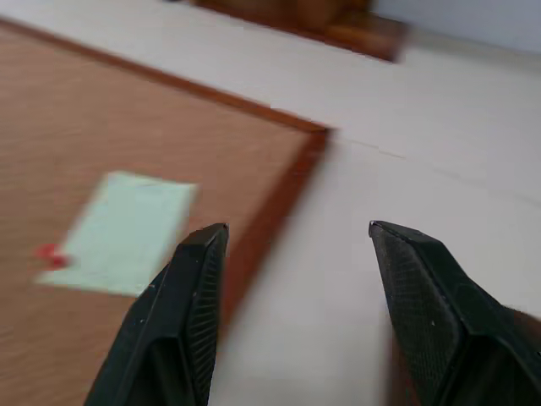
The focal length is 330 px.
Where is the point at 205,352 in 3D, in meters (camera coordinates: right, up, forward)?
(-0.013, -0.033, 0.072)

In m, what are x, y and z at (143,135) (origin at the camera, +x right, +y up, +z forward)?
(-0.088, 0.048, 0.236)

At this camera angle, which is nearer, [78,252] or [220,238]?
[220,238]

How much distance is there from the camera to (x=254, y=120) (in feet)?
0.879

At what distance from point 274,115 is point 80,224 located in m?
0.167

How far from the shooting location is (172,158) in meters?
0.223

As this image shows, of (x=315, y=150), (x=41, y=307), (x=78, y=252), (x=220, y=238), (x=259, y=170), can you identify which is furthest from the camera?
(x=315, y=150)

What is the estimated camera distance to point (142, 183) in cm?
20.2

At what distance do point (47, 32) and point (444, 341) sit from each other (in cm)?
45.5

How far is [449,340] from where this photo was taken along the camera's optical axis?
0.061 meters

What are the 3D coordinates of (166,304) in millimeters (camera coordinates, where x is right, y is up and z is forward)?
(-19, -19, 63)

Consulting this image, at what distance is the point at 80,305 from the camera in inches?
5.68

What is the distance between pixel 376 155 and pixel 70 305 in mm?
232

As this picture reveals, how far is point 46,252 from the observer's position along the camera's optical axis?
0.161 m

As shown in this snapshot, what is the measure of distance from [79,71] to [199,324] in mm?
306

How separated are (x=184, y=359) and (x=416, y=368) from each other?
0.168 ft

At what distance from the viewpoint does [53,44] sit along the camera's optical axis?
0.324 metres

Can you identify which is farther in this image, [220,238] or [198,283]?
[220,238]

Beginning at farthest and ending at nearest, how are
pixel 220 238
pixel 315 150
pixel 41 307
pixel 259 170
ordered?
pixel 315 150 > pixel 259 170 > pixel 41 307 > pixel 220 238

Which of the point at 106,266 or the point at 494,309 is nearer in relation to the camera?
the point at 494,309

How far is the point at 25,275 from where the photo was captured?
0.495 ft

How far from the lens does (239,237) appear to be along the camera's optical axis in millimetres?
182

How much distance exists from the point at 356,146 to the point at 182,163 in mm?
143
